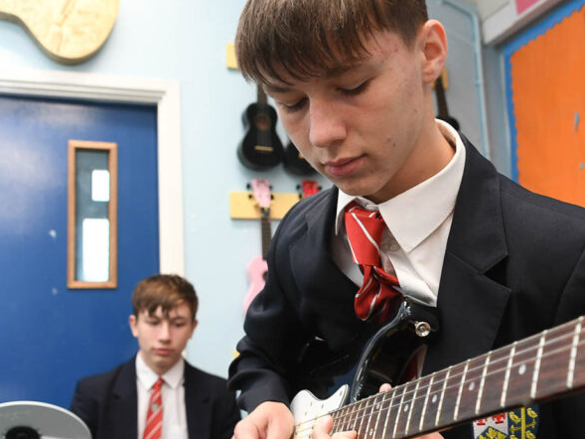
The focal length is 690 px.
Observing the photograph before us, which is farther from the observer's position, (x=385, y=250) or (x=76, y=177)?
(x=76, y=177)

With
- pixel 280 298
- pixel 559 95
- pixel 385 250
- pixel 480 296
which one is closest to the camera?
pixel 480 296

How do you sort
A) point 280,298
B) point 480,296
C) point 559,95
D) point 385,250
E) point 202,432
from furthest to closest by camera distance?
point 559,95, point 202,432, point 280,298, point 385,250, point 480,296

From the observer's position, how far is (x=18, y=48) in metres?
2.60

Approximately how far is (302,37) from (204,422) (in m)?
1.69

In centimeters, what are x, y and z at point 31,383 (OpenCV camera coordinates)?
(-90, 57, 249)

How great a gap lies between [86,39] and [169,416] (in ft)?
4.50

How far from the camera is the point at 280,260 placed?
3.76 ft

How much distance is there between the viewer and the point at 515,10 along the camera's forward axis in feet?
9.22

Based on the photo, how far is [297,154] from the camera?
2.78 m

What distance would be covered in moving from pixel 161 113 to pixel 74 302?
2.53 feet

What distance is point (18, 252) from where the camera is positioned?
2.57 meters

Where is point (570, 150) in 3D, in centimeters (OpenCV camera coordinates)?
(105, -26, 256)

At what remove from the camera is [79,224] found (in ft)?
8.72

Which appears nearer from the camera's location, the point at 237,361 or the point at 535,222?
the point at 535,222

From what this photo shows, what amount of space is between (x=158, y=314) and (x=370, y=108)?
5.20ft

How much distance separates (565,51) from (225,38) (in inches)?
52.7

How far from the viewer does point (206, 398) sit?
227 cm

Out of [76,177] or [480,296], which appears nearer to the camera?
[480,296]

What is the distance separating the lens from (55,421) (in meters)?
1.75

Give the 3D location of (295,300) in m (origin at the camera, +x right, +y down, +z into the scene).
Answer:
(0.01, 0.13, 1.11)

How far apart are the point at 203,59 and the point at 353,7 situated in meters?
2.07

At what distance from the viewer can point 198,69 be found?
2.79 metres
